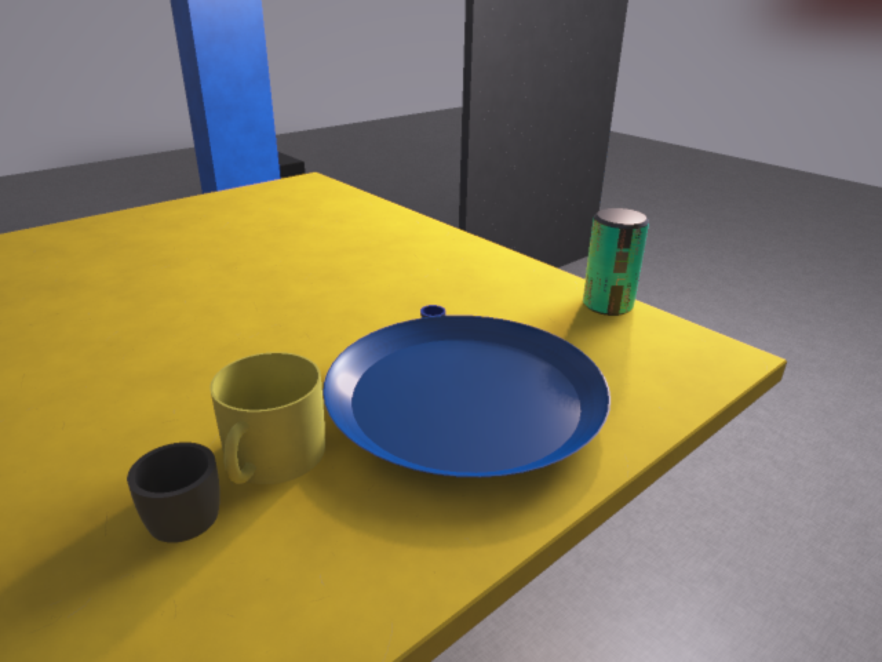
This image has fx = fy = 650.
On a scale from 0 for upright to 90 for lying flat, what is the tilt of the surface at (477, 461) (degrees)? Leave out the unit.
90

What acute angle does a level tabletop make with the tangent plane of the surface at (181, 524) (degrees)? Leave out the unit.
83

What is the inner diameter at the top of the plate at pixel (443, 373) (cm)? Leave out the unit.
27.7

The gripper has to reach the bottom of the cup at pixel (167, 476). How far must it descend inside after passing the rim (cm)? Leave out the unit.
4.6

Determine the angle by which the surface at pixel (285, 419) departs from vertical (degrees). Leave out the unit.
0

